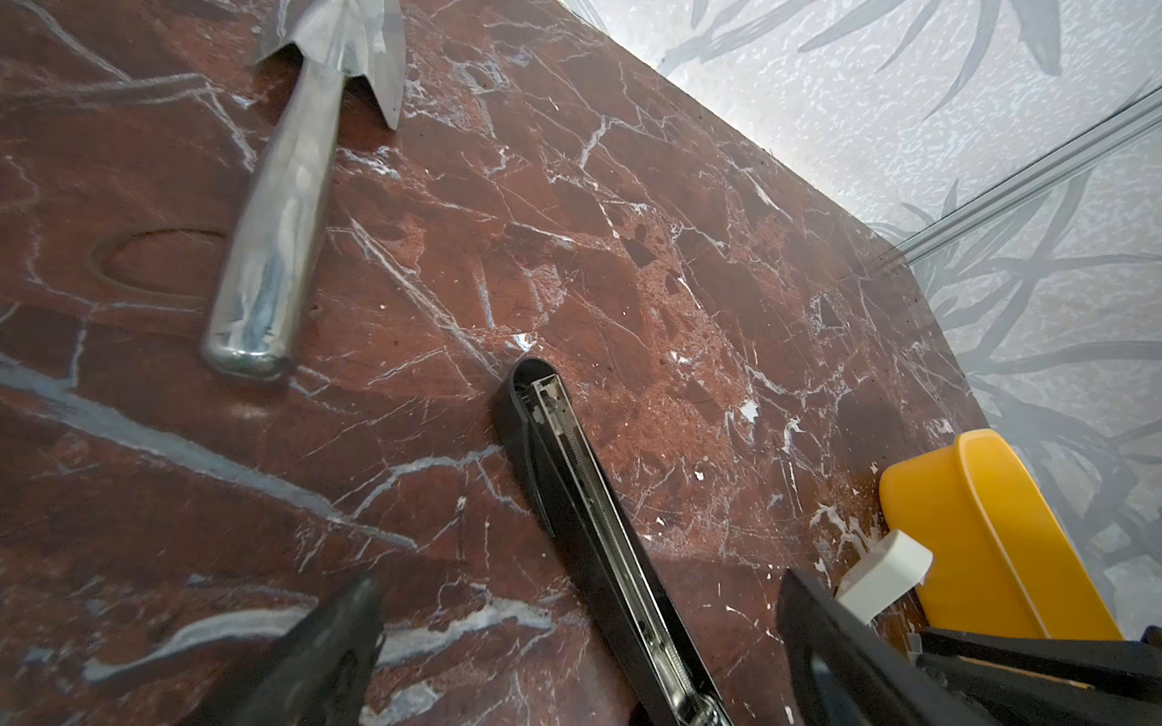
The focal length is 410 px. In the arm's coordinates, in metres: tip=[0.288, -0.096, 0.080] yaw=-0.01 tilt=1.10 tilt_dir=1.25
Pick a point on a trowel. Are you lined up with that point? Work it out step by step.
Trowel: pixel (345, 34)
Going straight down, the gripper lands at: (470, 609)
Error right in the picture: about -0.101 m
Error up in the picture: about 0.218 m
Picture right, in the arm's axes = (cos(yaw), sin(yaw)) = (cos(-0.01), sin(-0.01)) = (1.000, -0.010)
Picture up, in the arm's axes = (-sin(yaw), cos(yaw)) = (0.010, 1.000)
Move = error right * picture right + error up * picture up = -0.101 * (1.000, -0.010) + 0.218 * (0.010, 1.000) = (-0.099, 0.219) m
Goal = tip + move = (0.288, -0.096) + (-0.099, 0.219) = (0.189, 0.123) m
Length of the move = sqrt((-0.099)^2 + 0.219^2) = 0.240 m
Lined up (within 0.02 m)? 0.240 >= 0.02, so no
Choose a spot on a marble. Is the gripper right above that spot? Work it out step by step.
Marble: pixel (563, 220)
Going straight down, the gripper lands at: (470, 609)
Error right in the picture: about 0.032 m
Error up in the picture: about 0.203 m
Picture right, in the arm's axes = (cos(yaw), sin(yaw)) = (cos(-0.01), sin(-0.01)) = (1.000, -0.010)
Picture up, in the arm's axes = (-sin(yaw), cos(yaw)) = (0.010, 1.000)
Move = error right * picture right + error up * picture up = 0.032 * (1.000, -0.010) + 0.203 * (0.010, 1.000) = (0.034, 0.203) m
Goal = tip + move = (0.288, -0.096) + (0.034, 0.203) = (0.322, 0.107) m
Length of the move = sqrt(0.034^2 + 0.203^2) = 0.206 m
Lined up (within 0.02 m)? 0.206 >= 0.02, so no
